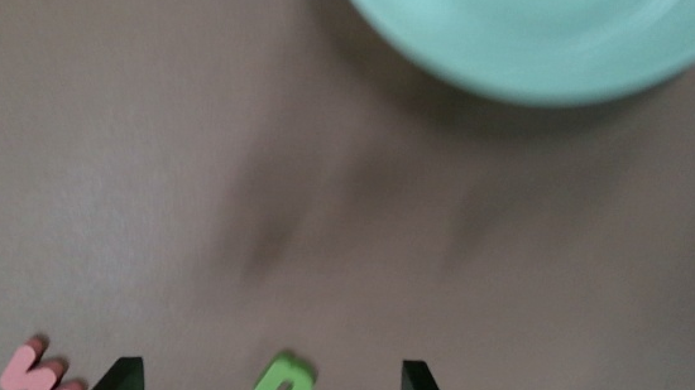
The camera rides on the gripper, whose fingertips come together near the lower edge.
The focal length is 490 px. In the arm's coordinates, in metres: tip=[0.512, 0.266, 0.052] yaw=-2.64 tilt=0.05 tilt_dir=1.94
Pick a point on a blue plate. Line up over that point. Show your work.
Blue plate: at (568, 0)
Going straight down, the gripper lands at: (284, 306)
Error right in the image ≈ 0.118 m
Error up in the image ≈ 0.129 m
Image right, in the arm's axes = (cos(yaw), sin(yaw)) = (cos(-2.64), sin(-2.64)) = (-0.877, -0.481)
Image up, in the arm's axes = (-sin(yaw), cos(yaw)) = (0.481, -0.877)
Move = error right · image right + error up · image up = 0.118 · (-0.877, -0.481) + 0.129 · (0.481, -0.877) = (-0.041, -0.170) m
New position = tip + move = (0.512, 0.266) + (-0.041, -0.170) = (0.471, 0.096) m
Distance to move = √((-0.041)² + (-0.170)²) = 0.175 m
Already lined up (within 0.02 m)? 0.175 ≥ 0.02, so no
